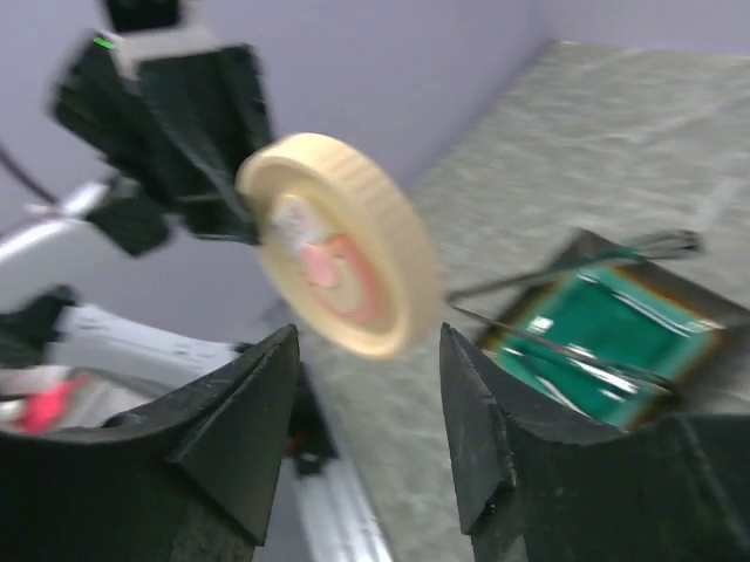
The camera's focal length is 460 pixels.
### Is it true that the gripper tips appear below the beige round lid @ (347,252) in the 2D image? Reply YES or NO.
YES

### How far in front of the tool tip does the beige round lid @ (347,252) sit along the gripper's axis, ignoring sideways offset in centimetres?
About 6.0 centimeters

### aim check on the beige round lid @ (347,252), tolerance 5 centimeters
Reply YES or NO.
YES

